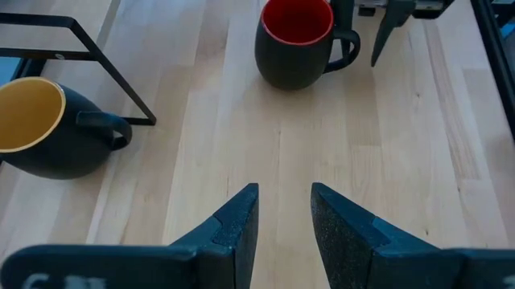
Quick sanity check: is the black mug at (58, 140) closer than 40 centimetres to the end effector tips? yes
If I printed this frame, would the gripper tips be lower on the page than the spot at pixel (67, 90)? yes
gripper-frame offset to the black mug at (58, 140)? left: 21.6 centimetres; down: 2.7 centimetres; forward: 15.1 centimetres
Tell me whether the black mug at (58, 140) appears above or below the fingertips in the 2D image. above
